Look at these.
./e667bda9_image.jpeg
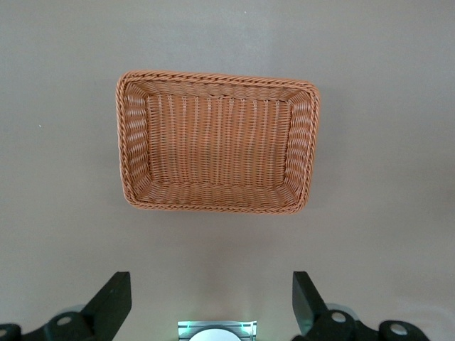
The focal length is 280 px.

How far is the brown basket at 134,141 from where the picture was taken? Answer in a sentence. The camera sees the brown basket at 134,141 at a depth of 20 in.
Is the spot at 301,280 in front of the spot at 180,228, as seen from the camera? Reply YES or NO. YES.
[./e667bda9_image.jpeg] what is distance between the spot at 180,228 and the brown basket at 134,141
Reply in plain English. Straight-line distance, the spot at 180,228 to the brown basket at 134,141: 8 in.
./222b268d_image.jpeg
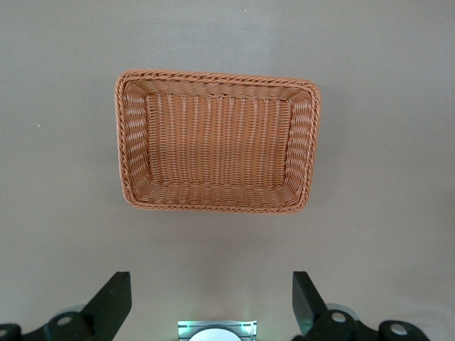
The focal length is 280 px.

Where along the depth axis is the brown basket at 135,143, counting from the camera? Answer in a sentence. The brown basket at 135,143 is at a depth of 20 in.
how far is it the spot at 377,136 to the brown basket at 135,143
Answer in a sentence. Measured in 3D, the distance from the spot at 377,136 to the brown basket at 135,143 is 18 in.
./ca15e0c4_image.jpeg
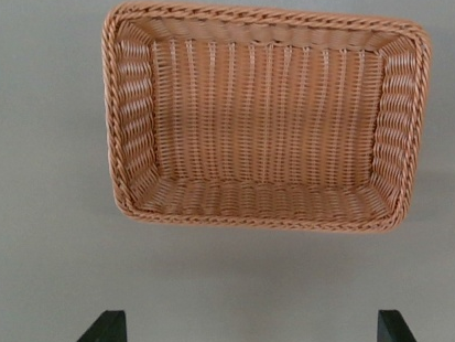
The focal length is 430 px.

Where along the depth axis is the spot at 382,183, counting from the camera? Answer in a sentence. The estimated depth of the spot at 382,183 from the camera is 20 in.
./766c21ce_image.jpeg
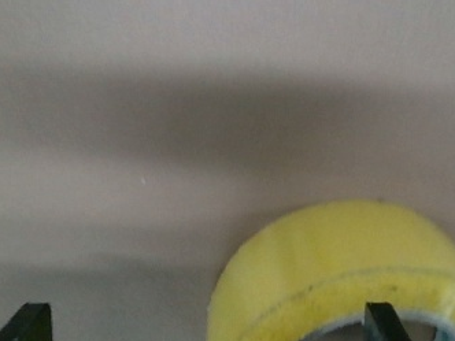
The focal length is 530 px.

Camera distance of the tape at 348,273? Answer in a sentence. Looking through the camera, the tape at 348,273 is about 6 in away.
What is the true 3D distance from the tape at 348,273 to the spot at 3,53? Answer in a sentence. The distance separating the tape at 348,273 and the spot at 3,53 is roughly 5 in.
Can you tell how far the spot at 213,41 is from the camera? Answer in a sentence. In camera coordinates, the spot at 213,41 has a depth of 7 in.
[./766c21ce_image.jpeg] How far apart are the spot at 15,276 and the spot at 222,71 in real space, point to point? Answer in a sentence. The real-world distance between the spot at 15,276 and the spot at 222,71 is approximately 4 in.
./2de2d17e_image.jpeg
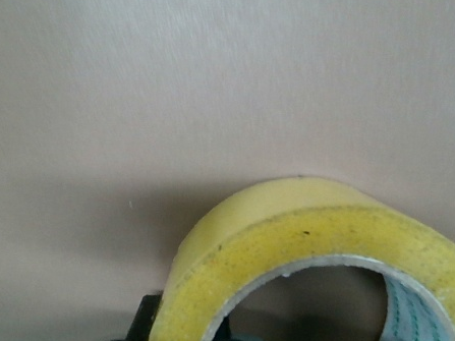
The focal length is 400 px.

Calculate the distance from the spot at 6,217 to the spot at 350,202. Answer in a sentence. The real-world distance between the spot at 6,217 and the spot at 350,202 is approximately 5 in.
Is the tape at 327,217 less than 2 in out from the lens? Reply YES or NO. NO.
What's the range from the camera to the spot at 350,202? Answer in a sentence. Looking through the camera, the spot at 350,202 is about 5 in away.
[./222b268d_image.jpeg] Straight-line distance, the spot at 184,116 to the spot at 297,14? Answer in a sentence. The real-world distance between the spot at 184,116 and the spot at 297,14 is approximately 11 in.
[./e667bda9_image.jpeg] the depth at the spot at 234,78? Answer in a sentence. The depth of the spot at 234,78 is 18 in.
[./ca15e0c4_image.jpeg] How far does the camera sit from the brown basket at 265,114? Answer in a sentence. Along the camera's viewing axis, the brown basket at 265,114 is 20 in out.
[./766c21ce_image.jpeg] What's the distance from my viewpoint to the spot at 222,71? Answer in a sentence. Seen from the camera, the spot at 222,71 lies at a depth of 7 in.
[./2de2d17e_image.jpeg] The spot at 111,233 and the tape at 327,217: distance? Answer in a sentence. Measured point to point, the spot at 111,233 and the tape at 327,217 are 3 in apart.
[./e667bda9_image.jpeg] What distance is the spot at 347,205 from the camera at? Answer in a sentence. From where the picture was taken, the spot at 347,205 is about 23 in away.
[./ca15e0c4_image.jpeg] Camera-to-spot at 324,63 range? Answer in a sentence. From the lens, the spot at 324,63 is about 19 in away.
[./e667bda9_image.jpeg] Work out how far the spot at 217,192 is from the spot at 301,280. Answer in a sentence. The distance from the spot at 217,192 to the spot at 301,280 is 16 in.
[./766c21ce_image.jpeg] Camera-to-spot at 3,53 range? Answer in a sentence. The distance from the camera to the spot at 3,53 is 7 in.
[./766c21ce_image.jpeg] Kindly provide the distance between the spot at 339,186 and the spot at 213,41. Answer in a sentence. The spot at 213,41 lies at a distance from the spot at 339,186 of about 3 in.
